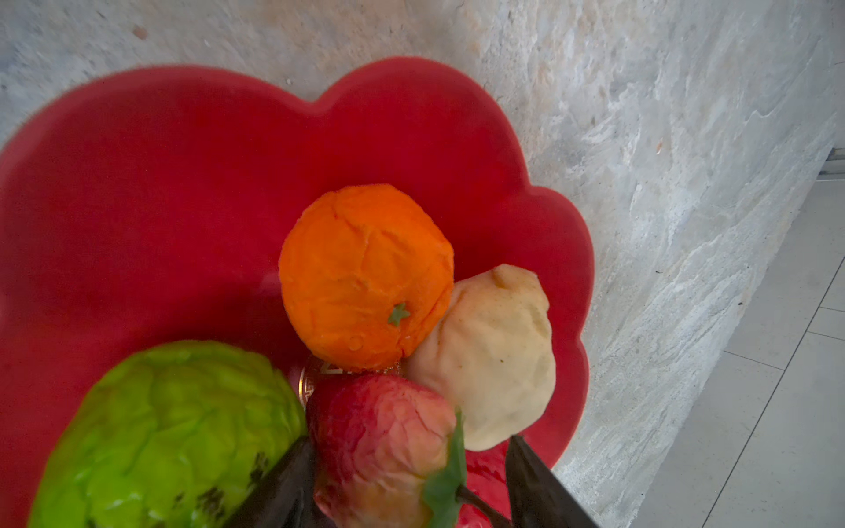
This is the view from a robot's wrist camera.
Input: From the green ball seen at (x=177, y=433) to the red flower plate seen at (x=163, y=177): what is the 3D move in camera-relative left/right, up/down and forward/back? Report lengths in centimetres.
Output: left by 1.9, up by 6.2, forward by 1.8
Input: When the red-pink fruit seen at (x=380, y=422) is moved to the red flower plate seen at (x=163, y=177), does it go right or left in the photo?
Output: left
Input: To put the red flower plate seen at (x=163, y=177) at the red-pink fruit seen at (x=380, y=422), which way in the frame must it move? Answer with up or down.
Output: down
